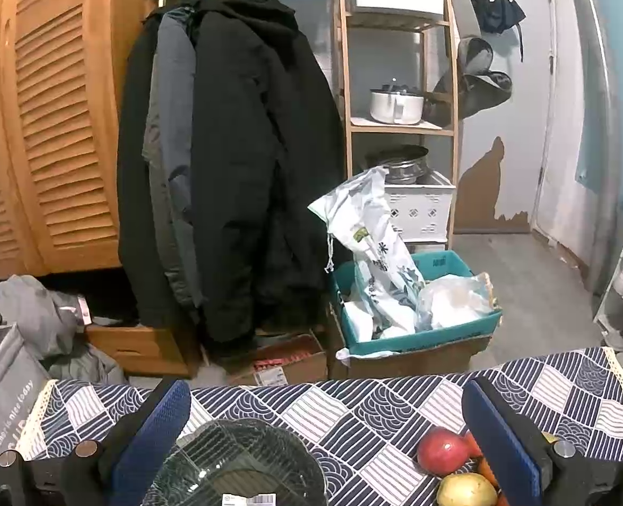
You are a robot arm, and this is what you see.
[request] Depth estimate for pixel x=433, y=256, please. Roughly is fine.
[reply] 85 centimeters.
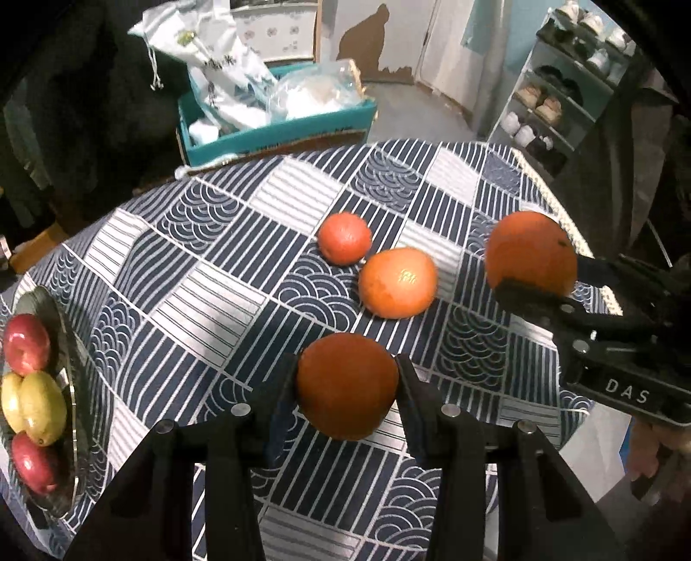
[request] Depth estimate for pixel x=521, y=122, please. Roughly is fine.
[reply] 74 centimeters.
